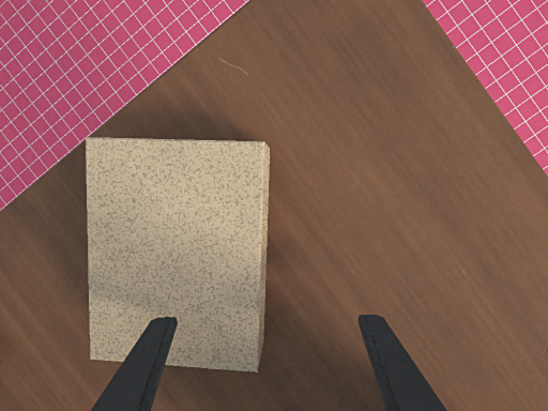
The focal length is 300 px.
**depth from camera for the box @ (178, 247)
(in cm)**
Depth: 12.3cm.

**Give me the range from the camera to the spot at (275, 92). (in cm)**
About 14.1cm from the camera.

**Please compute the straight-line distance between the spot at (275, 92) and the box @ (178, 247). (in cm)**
Just about 8.3cm.

